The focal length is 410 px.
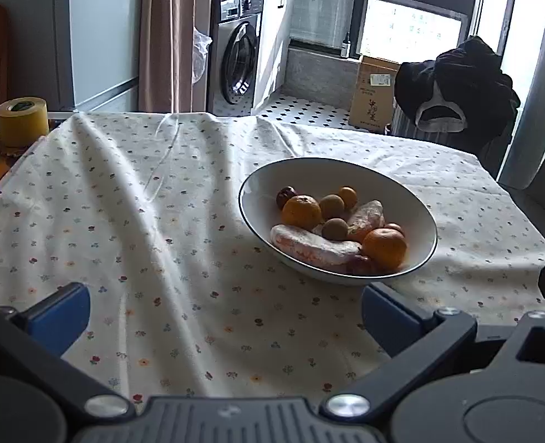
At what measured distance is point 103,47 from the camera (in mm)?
1026

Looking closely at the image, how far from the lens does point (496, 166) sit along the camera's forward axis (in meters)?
1.349

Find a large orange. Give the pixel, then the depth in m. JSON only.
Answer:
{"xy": [385, 248], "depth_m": 0.371}

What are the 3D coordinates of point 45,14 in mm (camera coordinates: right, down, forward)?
(-576, -528, 845)

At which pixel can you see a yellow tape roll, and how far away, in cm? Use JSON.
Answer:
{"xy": [22, 123], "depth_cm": 48.5}

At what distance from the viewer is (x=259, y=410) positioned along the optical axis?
0.061 m

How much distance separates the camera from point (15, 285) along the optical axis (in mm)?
302

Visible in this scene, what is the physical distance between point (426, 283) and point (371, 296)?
0.286 metres

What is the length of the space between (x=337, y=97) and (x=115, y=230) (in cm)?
266.9

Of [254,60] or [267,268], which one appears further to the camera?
[254,60]

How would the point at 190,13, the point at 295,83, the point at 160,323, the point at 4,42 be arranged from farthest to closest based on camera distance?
the point at 295,83
the point at 190,13
the point at 4,42
the point at 160,323

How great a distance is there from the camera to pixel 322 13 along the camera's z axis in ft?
8.912

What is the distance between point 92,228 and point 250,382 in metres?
0.222

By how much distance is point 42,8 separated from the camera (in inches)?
32.88

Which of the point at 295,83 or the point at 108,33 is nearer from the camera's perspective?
the point at 108,33

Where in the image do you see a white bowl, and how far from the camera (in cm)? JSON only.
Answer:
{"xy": [260, 184], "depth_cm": 44.3}

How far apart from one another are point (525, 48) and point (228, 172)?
5.463 feet

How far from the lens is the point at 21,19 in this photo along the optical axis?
862 mm

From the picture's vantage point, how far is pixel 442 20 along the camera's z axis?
246.8 cm

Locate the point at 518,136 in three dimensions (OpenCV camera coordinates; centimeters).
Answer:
(89.4, -28.3, 127.2)
